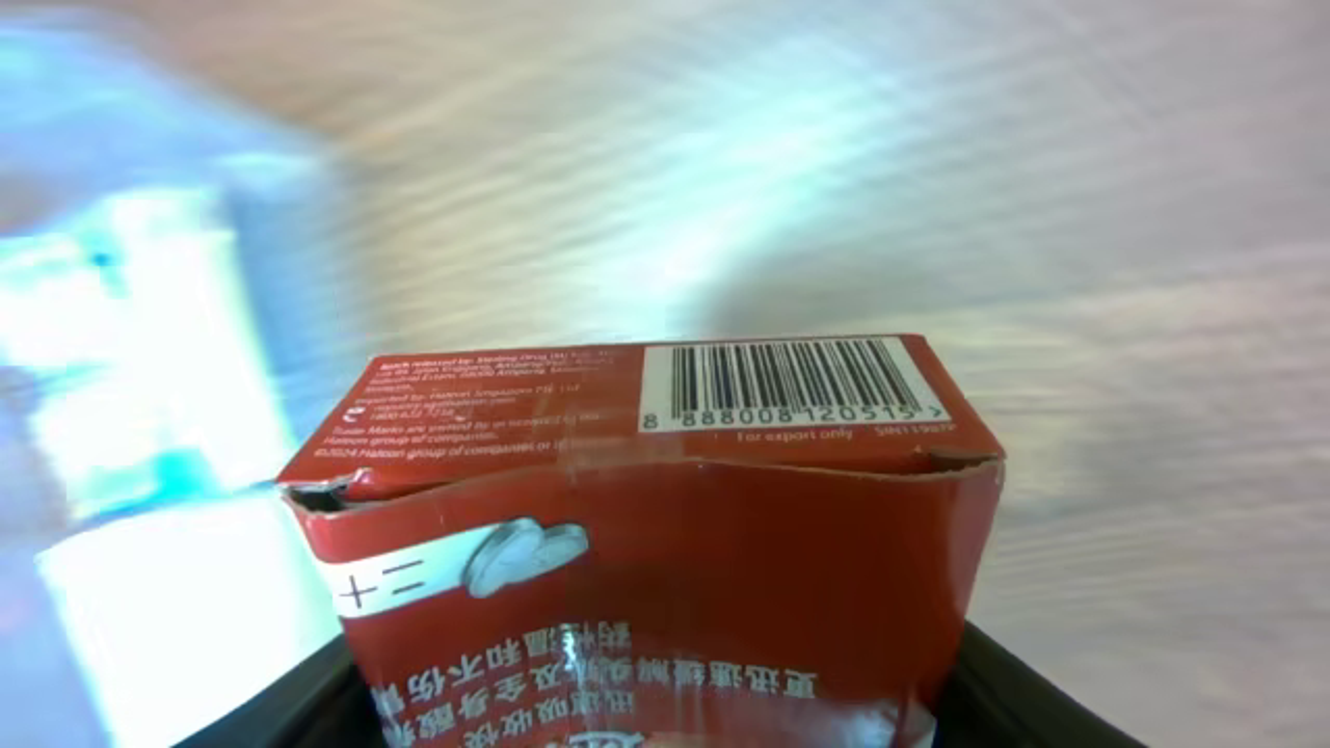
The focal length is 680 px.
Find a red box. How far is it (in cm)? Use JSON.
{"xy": [649, 537], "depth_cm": 6.1}
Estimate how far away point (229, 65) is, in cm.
27.2
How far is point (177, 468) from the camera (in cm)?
25.7
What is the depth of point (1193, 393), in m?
0.23
